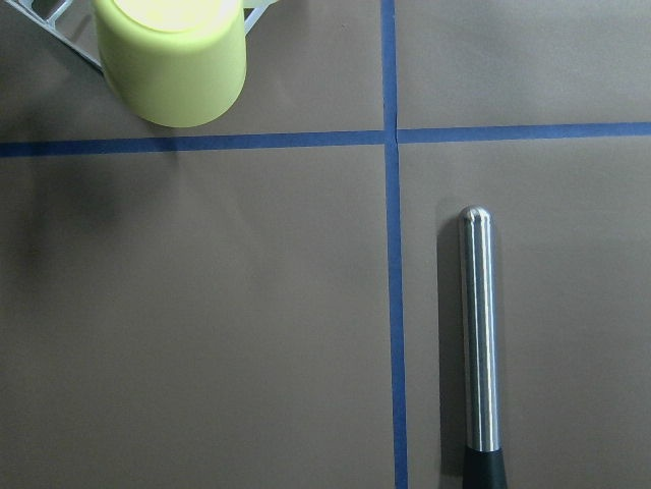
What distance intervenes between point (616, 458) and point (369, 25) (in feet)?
1.232

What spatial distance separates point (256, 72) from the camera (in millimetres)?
335

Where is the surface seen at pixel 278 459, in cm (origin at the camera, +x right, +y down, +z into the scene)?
(-3.6, 15.9, 35.3)

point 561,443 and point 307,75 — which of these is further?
point 561,443

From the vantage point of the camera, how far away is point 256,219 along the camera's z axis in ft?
1.121

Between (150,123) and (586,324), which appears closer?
(150,123)

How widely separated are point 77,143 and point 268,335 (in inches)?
7.56

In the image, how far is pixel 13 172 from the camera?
1.093 feet

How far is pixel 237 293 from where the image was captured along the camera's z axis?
1.131ft

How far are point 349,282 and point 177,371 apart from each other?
0.142m

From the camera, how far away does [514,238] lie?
349 mm

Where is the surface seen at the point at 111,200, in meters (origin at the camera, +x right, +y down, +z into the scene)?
(-0.153, -0.033, 0.337)

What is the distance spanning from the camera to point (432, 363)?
353 mm

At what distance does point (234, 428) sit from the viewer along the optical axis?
351 millimetres

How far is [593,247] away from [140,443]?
0.366 m

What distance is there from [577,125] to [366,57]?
0.532ft

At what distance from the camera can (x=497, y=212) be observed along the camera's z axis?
34.7cm

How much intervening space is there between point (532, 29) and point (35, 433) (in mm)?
466

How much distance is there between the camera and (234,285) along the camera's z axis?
0.344m

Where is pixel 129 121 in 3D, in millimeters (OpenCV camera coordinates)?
(-138, -88, 334)
